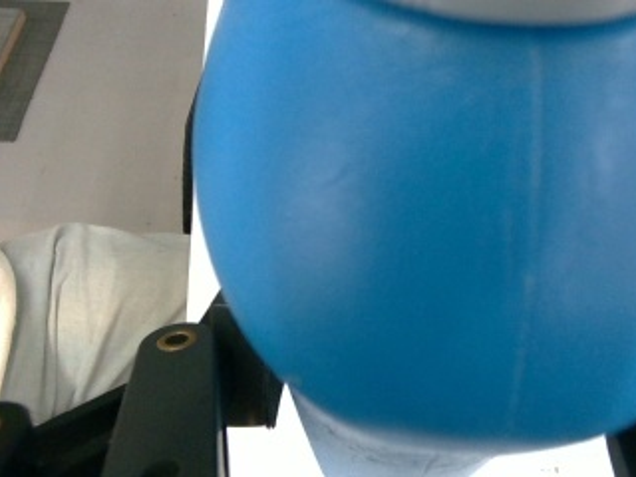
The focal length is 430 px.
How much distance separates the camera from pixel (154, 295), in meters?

It's roughly 0.469 meters from the lens.

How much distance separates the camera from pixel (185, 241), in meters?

It's roughly 0.524 meters from the lens.

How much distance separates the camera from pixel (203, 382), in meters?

It's roughly 0.071 meters from the lens.

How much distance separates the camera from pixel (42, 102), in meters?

It's roughly 1.306 meters from the lens.

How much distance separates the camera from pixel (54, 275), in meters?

It's roughly 0.459 meters from the lens.

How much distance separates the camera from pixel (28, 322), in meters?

It's roughly 0.430 meters from the lens.

